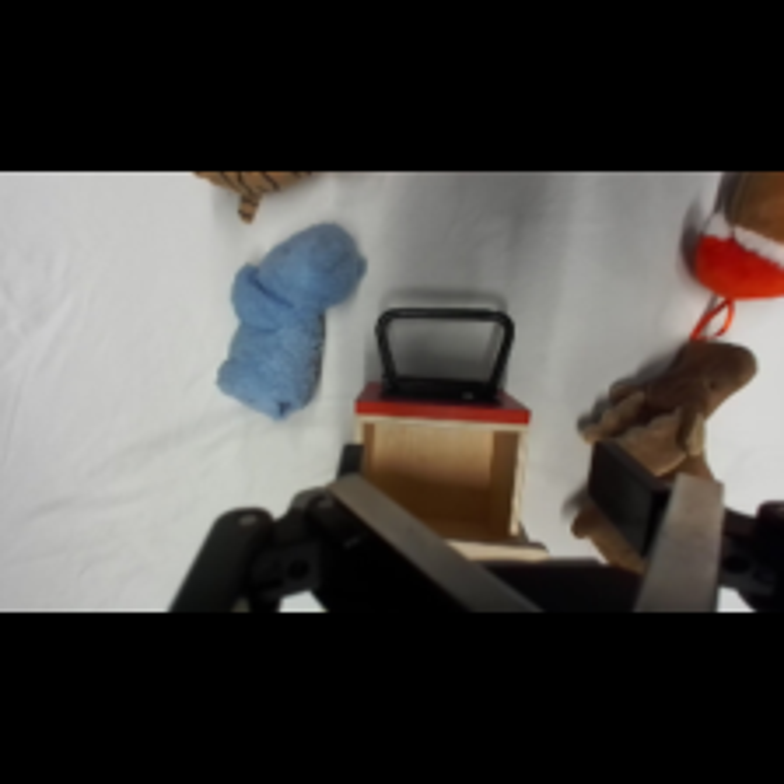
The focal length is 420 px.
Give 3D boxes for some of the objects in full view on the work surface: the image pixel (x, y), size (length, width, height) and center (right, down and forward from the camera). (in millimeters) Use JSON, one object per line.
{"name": "blue plush toy", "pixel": [274, 362], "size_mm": [139, 79, 72], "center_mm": [-77, -60, 322]}

